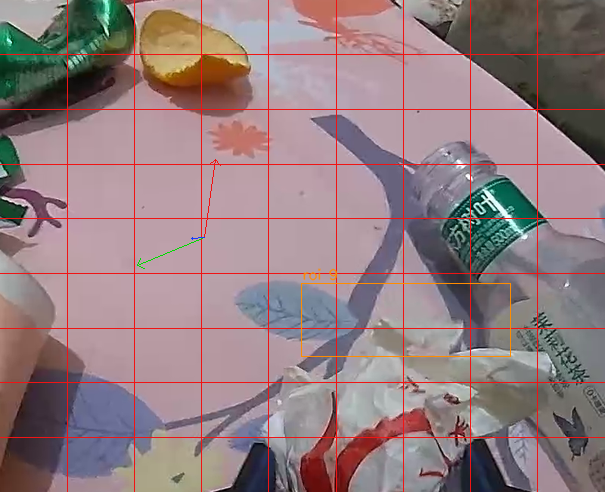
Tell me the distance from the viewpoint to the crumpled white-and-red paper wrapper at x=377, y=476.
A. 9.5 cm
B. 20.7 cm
A.
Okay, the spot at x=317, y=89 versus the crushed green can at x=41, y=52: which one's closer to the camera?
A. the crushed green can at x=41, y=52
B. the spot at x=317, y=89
A.
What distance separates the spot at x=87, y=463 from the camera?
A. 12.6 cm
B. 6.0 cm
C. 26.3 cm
A.
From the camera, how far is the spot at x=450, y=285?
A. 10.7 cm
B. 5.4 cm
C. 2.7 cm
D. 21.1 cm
D.
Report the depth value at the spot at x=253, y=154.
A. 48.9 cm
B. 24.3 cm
B.
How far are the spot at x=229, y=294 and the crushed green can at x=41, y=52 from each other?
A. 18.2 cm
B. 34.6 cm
A.
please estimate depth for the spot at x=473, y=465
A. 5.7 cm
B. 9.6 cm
B.
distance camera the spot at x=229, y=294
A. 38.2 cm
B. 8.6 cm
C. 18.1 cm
C.
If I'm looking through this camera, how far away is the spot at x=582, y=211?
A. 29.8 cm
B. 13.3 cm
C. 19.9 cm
A.
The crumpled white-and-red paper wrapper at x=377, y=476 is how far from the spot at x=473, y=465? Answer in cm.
2.4 cm
